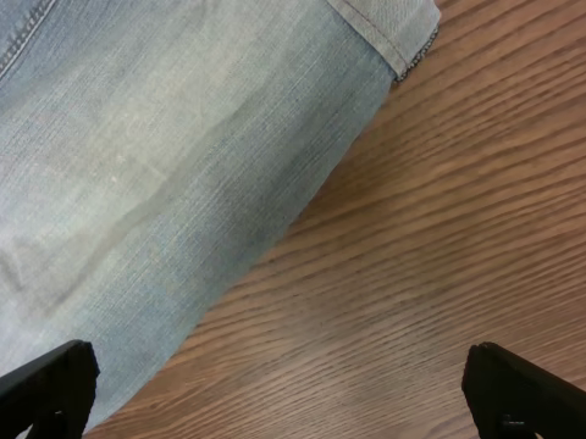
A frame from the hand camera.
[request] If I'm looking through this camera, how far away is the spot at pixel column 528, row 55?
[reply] 8.5 inches
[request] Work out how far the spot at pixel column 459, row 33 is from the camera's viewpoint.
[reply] 8.4 inches
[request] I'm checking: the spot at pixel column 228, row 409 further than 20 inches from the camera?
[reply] no
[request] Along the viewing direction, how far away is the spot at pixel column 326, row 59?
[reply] 8.5 inches
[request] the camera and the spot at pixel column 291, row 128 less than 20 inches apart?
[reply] yes
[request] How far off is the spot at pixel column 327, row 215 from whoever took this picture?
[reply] 9.3 inches
